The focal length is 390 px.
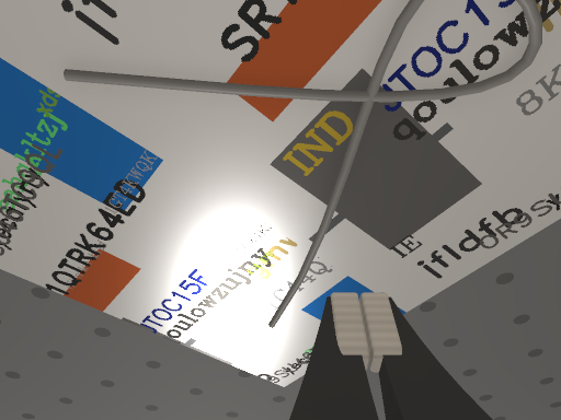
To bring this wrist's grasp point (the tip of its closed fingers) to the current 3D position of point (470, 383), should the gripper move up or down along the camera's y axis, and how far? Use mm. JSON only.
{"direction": "down", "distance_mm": 129}

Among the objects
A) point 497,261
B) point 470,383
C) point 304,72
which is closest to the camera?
point 304,72

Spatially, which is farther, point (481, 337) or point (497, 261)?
point (481, 337)

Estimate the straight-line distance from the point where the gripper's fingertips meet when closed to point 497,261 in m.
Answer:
0.182

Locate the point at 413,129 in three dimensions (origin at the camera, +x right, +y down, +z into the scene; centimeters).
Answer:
(6.6, -4.0, 19.2)

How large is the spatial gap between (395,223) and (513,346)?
0.178 meters

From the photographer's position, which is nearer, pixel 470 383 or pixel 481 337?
pixel 481 337

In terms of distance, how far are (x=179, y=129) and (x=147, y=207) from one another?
0.177ft

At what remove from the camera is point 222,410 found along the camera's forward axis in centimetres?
37.1

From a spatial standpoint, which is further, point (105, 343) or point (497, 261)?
point (105, 343)

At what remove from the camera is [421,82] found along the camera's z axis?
6.99 inches

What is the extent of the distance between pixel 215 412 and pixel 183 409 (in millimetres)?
30

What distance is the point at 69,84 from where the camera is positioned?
0.175 meters

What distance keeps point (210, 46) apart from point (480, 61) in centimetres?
11.9

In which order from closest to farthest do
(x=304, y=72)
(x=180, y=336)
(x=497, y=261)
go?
(x=304, y=72) → (x=497, y=261) → (x=180, y=336)

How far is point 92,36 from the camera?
6.41 inches

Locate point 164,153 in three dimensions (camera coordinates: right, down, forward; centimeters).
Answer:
(-5.9, -2.9, 19.8)

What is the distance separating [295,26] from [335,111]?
0.043m

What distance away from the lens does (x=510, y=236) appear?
0.237m

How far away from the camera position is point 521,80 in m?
0.178

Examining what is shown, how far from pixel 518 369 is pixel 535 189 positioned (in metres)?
0.201

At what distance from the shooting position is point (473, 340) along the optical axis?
1.006ft

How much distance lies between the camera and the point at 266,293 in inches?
10.47

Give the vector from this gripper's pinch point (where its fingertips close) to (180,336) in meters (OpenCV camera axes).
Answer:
(-0.099, 0.070, 0.180)

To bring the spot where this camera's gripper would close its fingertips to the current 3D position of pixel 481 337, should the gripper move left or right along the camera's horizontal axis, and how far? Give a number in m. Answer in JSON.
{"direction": "right", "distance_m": 0.135}

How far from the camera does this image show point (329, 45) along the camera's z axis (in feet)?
0.547

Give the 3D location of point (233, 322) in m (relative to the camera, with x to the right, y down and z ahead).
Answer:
(-0.034, 0.083, 0.285)
